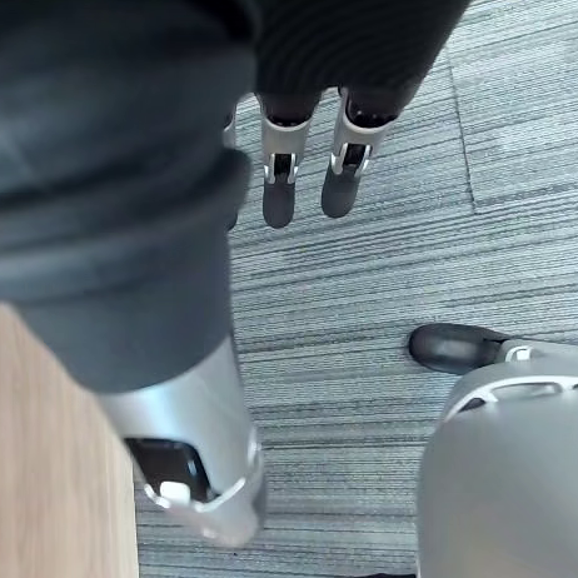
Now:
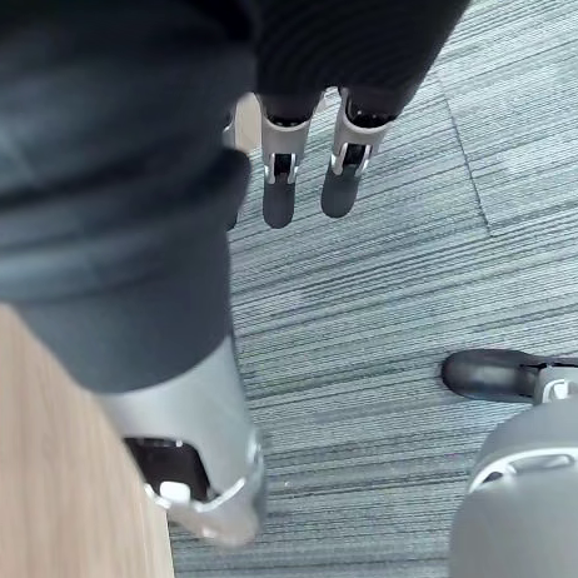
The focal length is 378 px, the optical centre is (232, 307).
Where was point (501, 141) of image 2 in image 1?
[498, 117]
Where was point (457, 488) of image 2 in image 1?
[409, 452]
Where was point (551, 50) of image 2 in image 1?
[561, 27]
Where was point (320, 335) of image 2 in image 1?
[297, 299]
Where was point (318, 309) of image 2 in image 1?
[298, 272]
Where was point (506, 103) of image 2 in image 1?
[509, 77]
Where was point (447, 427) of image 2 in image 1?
[407, 395]
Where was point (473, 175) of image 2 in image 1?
[466, 150]
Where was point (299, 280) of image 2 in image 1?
[283, 242]
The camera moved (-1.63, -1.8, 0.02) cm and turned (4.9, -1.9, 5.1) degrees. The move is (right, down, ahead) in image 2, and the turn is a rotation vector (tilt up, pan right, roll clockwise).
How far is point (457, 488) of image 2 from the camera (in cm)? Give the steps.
Same point in image 1: (409, 452)
Lens distortion: small
Corrected for the turn = (409, 452) rotated by (-4.9, 1.9, -5.1) degrees = (446, 475)
Disparity in y = 475 - 488 = -13 px
Pixels from centre = 475 - 307 = 168 px
Depth = (focal length * move down - pixels from centre * move ahead) / disparity = (378 * (-1.8) - 168 * 0.02) / (-13) = (-680.4 - 3.36) / (-13) = -683.76 / (-13) = 52.6 cm
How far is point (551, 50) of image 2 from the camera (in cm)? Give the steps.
Same point in image 1: (561, 27)
Lens distortion: too large to triangulate
Depth: about 54.4 cm
